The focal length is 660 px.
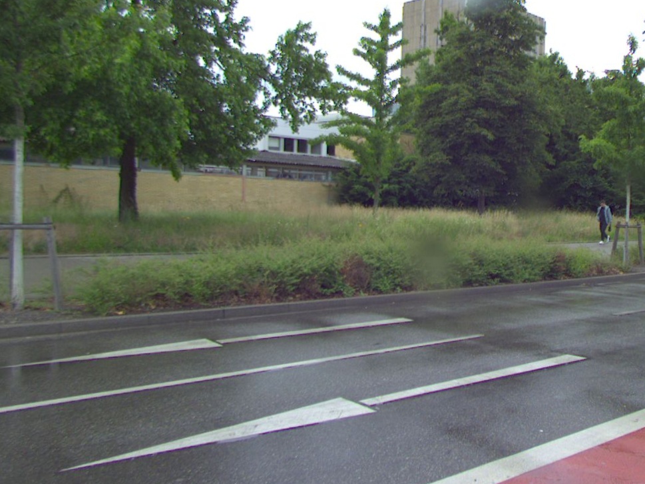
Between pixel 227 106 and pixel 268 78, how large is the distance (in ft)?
10.2

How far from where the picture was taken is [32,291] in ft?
32.6

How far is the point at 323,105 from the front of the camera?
2545cm

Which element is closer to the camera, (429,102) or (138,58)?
(138,58)

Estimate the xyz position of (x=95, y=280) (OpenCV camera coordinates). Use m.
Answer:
(-2.83, 0.46, 9.09)

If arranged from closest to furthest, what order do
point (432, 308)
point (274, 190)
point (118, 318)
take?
point (118, 318) < point (432, 308) < point (274, 190)

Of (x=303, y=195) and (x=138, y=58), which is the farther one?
(x=303, y=195)

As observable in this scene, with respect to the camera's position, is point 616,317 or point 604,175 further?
point 604,175

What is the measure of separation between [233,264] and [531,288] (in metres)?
6.25

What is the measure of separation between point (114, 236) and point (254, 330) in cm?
877

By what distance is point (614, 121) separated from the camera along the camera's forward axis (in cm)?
1639

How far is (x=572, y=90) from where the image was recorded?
120ft

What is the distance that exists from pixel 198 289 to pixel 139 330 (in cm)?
120

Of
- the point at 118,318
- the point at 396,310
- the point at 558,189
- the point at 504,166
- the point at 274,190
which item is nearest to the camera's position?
the point at 118,318

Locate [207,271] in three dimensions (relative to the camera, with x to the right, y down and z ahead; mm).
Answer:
(-1598, 403, 9933)

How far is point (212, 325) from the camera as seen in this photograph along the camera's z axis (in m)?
9.22

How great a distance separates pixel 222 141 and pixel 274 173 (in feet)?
47.9

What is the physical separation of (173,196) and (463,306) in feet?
69.6

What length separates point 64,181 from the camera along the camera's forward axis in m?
28.3

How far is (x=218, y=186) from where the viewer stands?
32400mm

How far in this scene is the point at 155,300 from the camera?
32.6 ft

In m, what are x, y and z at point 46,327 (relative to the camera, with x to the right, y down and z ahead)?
(-3.14, 0.95, 8.41)

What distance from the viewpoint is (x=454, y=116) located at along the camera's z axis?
27590 mm
